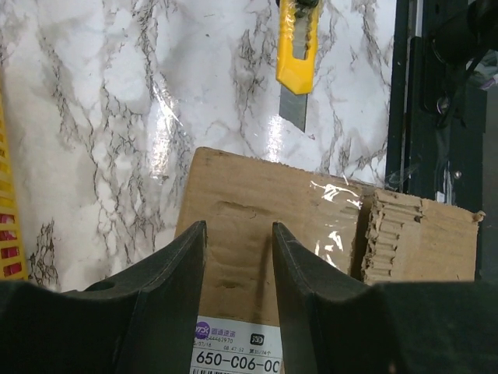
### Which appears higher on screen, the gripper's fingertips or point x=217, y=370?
the gripper's fingertips

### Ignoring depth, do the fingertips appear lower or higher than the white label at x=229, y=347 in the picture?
higher

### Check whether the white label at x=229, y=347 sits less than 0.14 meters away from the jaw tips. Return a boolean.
true

